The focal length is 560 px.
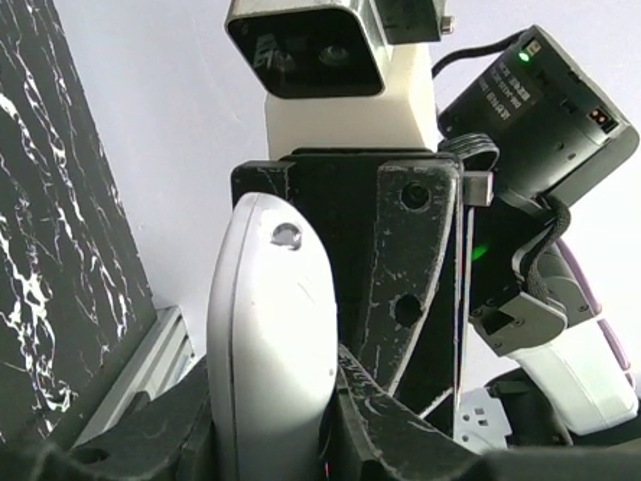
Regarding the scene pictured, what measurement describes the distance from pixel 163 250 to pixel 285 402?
2.208 ft

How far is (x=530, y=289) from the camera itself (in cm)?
27.7

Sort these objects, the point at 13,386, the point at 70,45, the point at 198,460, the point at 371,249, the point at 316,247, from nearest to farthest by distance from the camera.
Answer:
the point at 198,460 → the point at 316,247 → the point at 371,249 → the point at 13,386 → the point at 70,45

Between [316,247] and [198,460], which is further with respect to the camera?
[316,247]

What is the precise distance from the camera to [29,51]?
50.8 centimetres

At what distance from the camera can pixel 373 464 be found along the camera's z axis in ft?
0.225

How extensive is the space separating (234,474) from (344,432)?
1.9 centimetres

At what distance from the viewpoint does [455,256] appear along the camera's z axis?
17.4 cm

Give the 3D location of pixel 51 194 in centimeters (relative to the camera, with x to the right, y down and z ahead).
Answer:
(-23.4, -4.0, 47.9)

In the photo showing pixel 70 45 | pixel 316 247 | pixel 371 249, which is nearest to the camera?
pixel 316 247

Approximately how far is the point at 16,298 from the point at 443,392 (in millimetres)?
329

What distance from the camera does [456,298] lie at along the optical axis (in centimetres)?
17.9

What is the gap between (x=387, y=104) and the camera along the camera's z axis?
0.600 ft

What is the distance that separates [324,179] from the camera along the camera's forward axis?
186 millimetres

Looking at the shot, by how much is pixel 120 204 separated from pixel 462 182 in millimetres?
537

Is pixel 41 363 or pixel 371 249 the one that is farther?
pixel 41 363

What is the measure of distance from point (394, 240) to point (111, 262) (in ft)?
1.557

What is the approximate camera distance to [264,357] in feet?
0.277

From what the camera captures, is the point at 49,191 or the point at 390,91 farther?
the point at 49,191

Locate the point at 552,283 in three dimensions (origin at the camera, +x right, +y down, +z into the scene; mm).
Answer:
(119, 23, 295)

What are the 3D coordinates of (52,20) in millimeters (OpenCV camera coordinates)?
(-277, -226, 578)

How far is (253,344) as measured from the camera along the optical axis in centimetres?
8.4

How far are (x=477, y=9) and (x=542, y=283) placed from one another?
0.485 m
